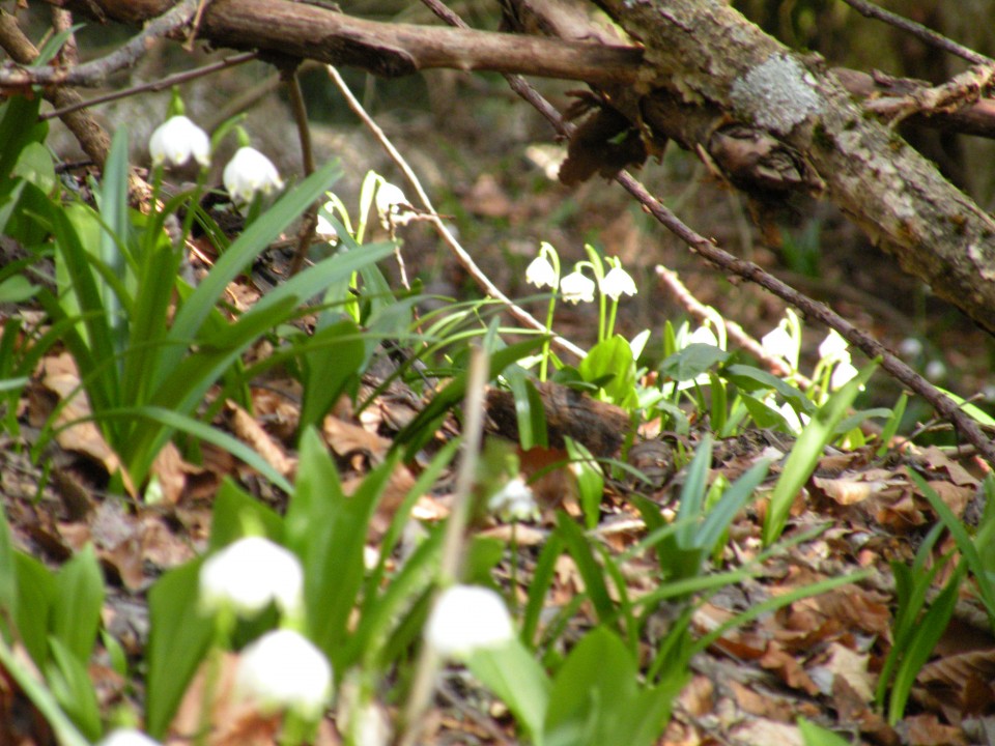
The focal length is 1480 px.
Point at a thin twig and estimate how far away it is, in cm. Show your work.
Pixel: (442, 225)
Opposite edges: (328, 67), (576, 355)
Size in the image = sqrt((576 - 328)**2 + (355 - 67)**2) = 380 px
Physical size ~ 22.0 cm
Depth = focal length * physical size / size in the image = 1480 * 22.0 / 380 = 85.7 cm
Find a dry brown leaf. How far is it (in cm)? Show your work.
Pixel: (849, 489)
Opposite edges: (816, 486), (882, 489)
Size in the image = sqrt((882 - 816)**2 + (489 - 486)**2) = 66 px
Physical size ~ 3.0 cm
Depth = focal length * physical size / size in the image = 1480 * 3.0 / 66 = 67.3 cm
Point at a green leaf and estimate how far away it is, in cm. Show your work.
Pixel: (330, 540)
Opposite edges: (313, 430), (334, 666)
Size in the image = sqrt((334 - 313)**2 + (666 - 430)**2) = 237 px
Physical size ~ 7.8 cm
Depth = focal length * physical size / size in the image = 1480 * 7.8 / 237 = 48.7 cm
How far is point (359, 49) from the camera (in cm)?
61.6
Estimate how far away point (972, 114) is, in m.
0.703
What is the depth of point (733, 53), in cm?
65.4
